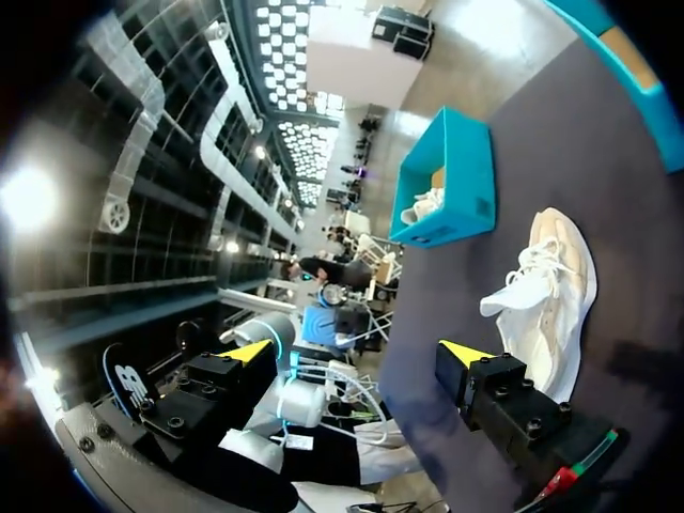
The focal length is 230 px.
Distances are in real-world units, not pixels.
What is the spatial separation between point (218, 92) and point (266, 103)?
2266 millimetres

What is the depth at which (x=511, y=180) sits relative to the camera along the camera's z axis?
374 mm

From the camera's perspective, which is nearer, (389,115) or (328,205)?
(389,115)

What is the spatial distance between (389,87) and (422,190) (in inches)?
212.85

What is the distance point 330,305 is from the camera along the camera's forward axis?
338.2 cm

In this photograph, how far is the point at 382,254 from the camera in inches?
101.26

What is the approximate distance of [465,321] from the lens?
472 mm

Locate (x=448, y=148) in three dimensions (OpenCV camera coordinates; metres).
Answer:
(0.198, -0.249, 0.414)

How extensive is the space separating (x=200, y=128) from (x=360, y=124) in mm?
4554

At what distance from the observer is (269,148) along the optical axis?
6541mm

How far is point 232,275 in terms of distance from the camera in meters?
6.577

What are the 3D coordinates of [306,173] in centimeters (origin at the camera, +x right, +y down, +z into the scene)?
(-171.0, -299.9, 703.5)

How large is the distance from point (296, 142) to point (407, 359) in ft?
24.863

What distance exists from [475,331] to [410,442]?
0.426 metres

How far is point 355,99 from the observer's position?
4.940 meters

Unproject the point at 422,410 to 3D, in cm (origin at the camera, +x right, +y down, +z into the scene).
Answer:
(18.9, 42.7, 52.7)

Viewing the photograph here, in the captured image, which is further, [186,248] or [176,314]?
[186,248]

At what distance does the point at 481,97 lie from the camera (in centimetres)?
160.6

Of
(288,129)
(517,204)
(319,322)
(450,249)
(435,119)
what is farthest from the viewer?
(288,129)

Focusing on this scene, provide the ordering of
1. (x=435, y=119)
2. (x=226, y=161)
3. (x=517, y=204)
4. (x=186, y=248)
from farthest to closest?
(x=226, y=161), (x=186, y=248), (x=435, y=119), (x=517, y=204)

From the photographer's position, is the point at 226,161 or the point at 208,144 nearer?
the point at 208,144

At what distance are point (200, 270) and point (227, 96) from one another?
15.137ft

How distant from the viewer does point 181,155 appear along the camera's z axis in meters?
3.259
